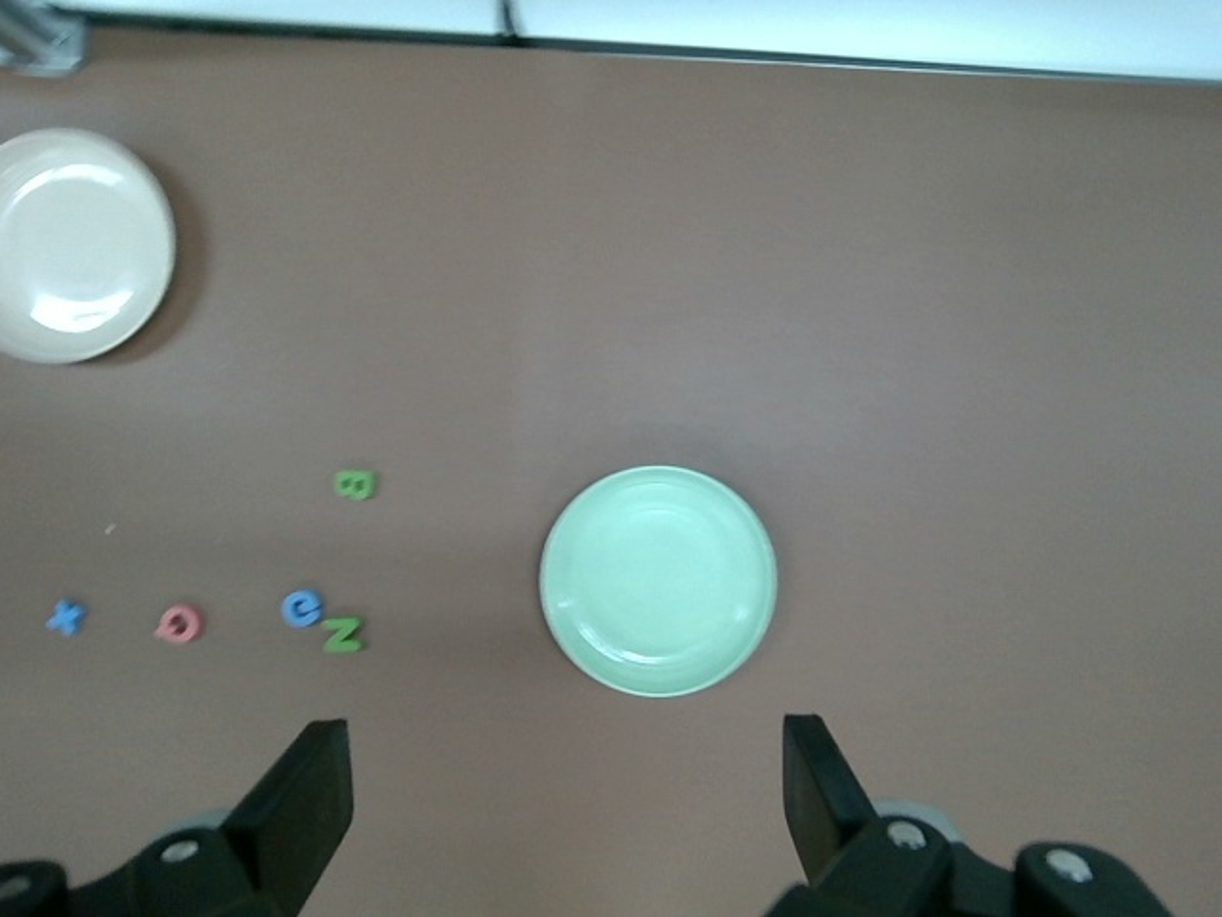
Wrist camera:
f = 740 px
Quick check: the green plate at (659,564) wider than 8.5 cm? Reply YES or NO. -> YES.
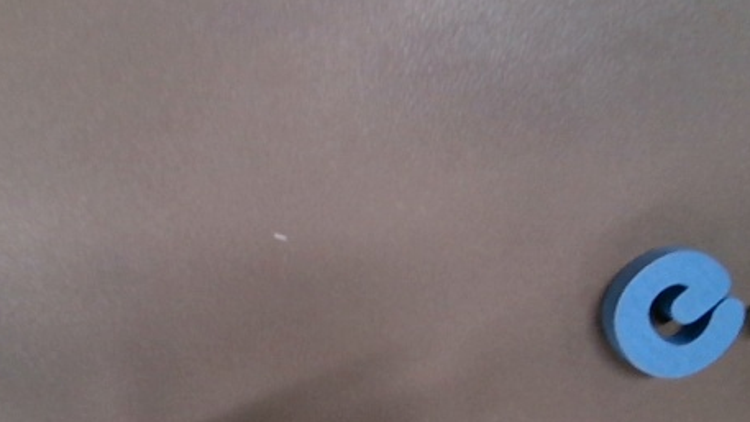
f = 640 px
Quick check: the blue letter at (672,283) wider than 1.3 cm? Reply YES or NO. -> YES.
